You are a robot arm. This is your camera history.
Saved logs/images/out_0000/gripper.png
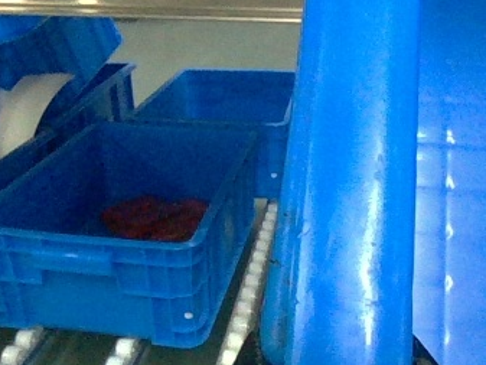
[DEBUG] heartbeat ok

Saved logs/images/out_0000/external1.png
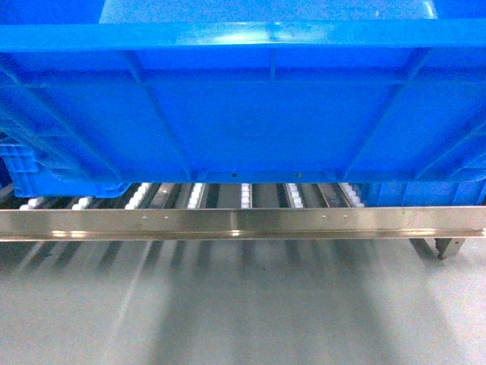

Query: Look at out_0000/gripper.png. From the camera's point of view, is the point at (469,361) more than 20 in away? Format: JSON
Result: {"result": false}
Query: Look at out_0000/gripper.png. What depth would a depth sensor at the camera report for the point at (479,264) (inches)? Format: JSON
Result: {"result_in": 9.0}
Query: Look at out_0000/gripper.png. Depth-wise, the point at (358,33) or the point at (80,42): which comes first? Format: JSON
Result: {"result": "point at (358,33)"}
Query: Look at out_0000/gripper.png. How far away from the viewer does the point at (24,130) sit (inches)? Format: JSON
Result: {"result_in": 42.7}
